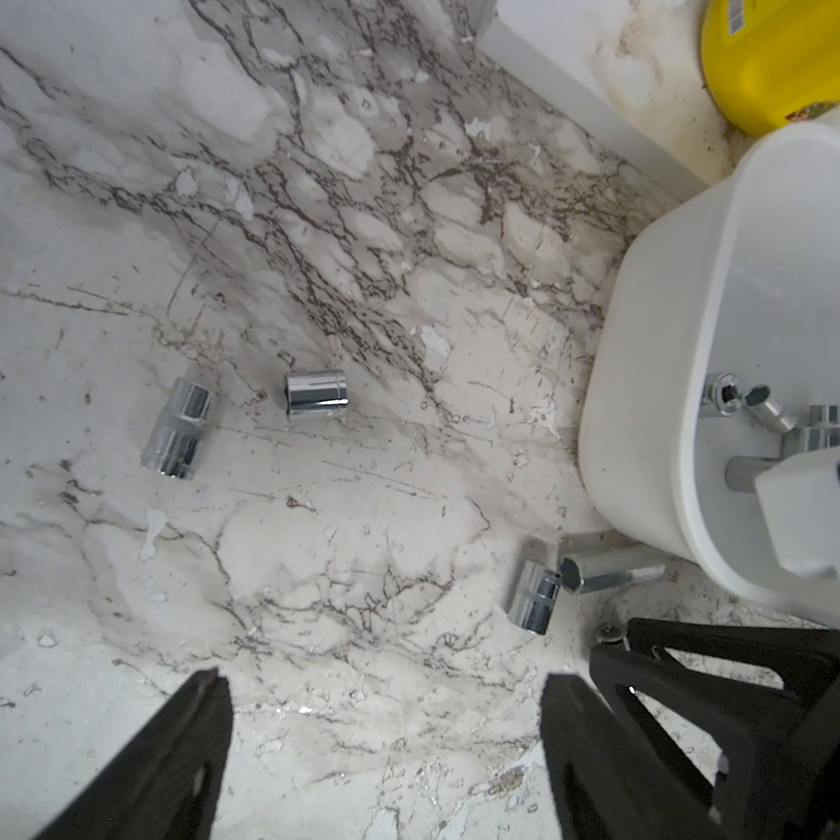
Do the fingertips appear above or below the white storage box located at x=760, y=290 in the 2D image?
In the 2D image, the fingertips are below the white storage box located at x=760, y=290.
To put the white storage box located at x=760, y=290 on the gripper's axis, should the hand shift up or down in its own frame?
Move the gripper up.
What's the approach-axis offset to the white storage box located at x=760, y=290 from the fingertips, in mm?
188mm forward.
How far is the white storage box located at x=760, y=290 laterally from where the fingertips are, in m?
About 0.20m to the right, I think.
